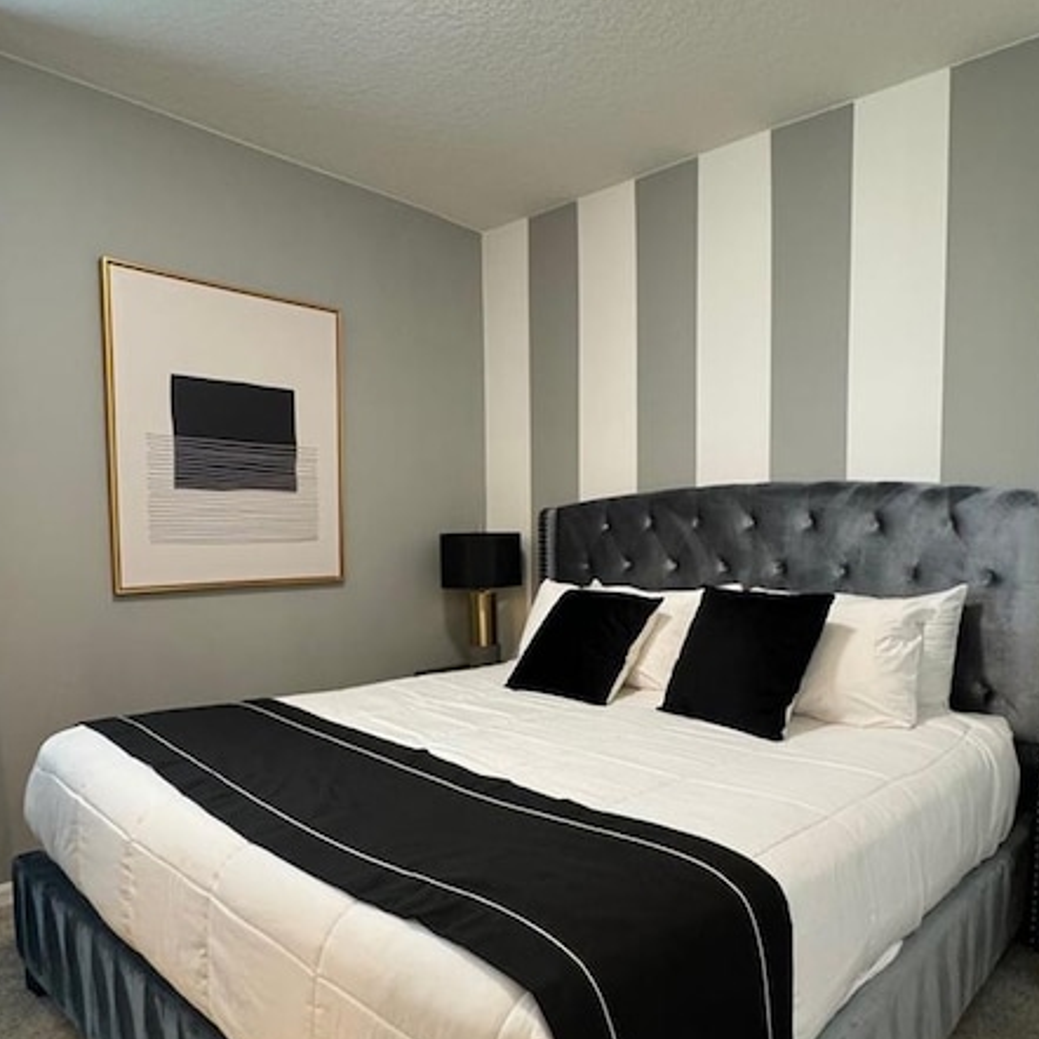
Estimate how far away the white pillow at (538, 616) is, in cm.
321.3
